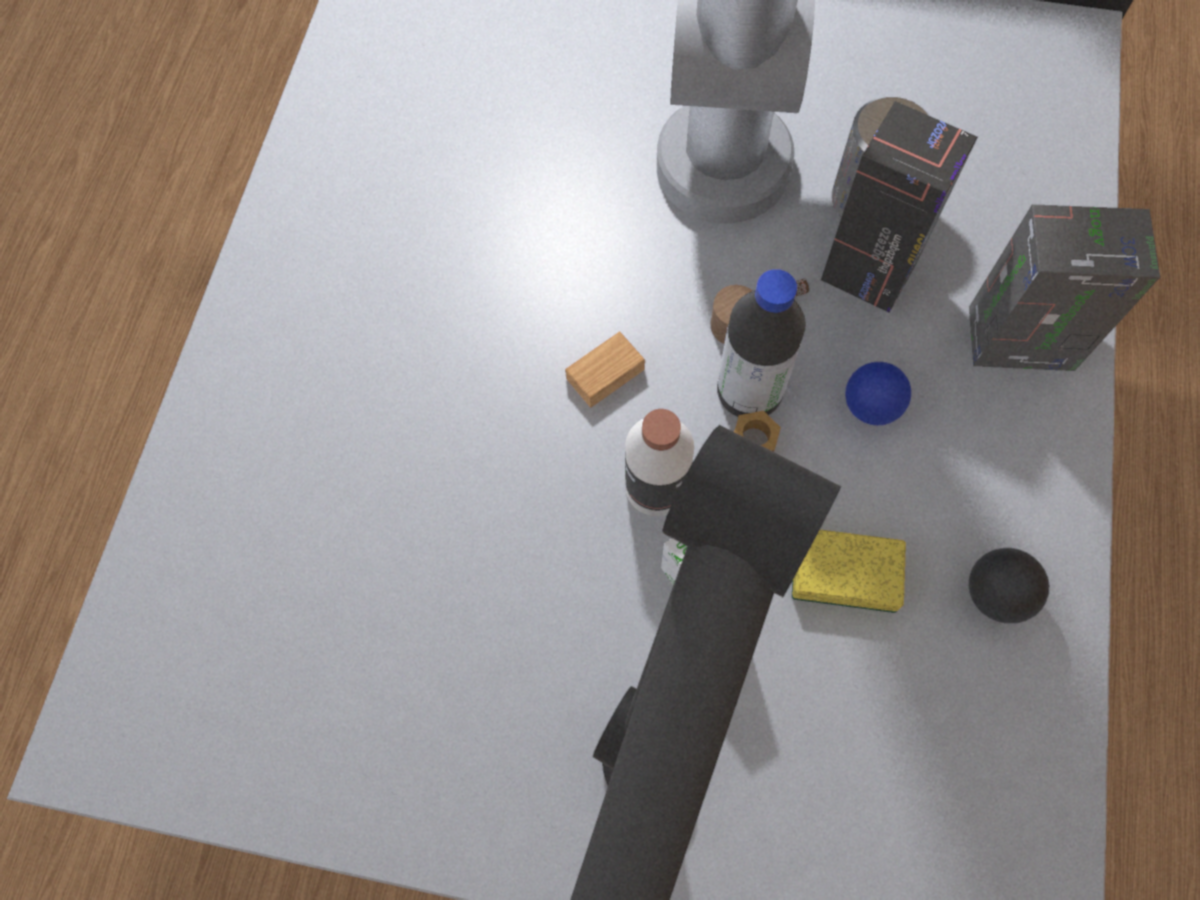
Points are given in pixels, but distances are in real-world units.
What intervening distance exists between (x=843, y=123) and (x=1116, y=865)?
1.19m

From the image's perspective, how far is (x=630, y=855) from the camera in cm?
42.1

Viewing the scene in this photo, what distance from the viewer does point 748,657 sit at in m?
0.42

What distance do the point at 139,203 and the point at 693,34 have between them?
154.0cm

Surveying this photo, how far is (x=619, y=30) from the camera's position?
1107mm

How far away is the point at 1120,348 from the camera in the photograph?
1850 millimetres

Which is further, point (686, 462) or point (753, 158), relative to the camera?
point (753, 158)

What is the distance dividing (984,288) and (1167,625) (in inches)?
40.36

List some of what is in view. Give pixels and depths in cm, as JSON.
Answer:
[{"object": "ball", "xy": [1009, 585], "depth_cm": 81.2}, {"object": "bottle", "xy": [656, 461], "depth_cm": 80.4}]

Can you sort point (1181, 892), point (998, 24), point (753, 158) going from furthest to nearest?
point (1181, 892) > point (998, 24) > point (753, 158)

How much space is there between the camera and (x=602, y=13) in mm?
1116

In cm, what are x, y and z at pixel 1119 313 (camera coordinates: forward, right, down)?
(84.6, 42.6, -11.2)

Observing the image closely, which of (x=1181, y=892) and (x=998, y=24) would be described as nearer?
(x=998, y=24)

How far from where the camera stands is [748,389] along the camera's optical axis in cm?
87.9

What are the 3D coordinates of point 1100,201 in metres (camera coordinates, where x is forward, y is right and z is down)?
(1.012, 0.491, -0.244)

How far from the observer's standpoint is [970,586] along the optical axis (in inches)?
33.16

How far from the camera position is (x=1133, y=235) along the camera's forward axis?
80.6 centimetres

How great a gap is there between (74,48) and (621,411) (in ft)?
6.07
